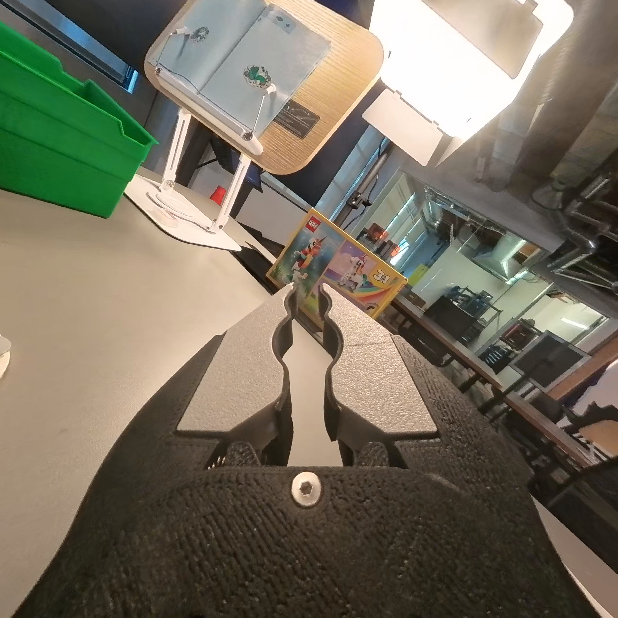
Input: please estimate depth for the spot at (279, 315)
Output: 0.3 feet.
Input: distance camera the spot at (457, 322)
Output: 9.2 feet.
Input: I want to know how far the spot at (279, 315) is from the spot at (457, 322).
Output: 10.3 feet.
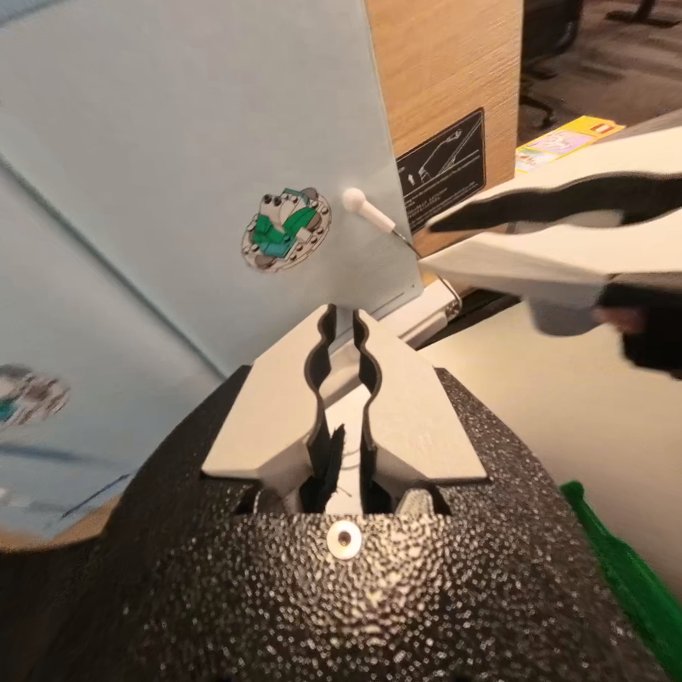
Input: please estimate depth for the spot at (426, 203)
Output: 0.5 feet.
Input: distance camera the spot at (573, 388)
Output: 1.0 feet.
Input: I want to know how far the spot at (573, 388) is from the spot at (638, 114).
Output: 8.1 feet.
